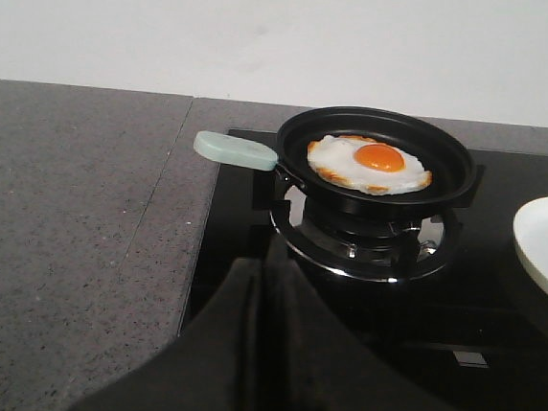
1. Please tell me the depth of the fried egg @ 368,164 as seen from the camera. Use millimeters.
402
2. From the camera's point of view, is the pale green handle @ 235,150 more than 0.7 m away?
No
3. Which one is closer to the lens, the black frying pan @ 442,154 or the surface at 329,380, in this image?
surface at 329,380
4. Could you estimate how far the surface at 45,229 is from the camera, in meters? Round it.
0.42
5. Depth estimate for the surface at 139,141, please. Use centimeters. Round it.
56
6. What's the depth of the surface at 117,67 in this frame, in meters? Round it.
0.66
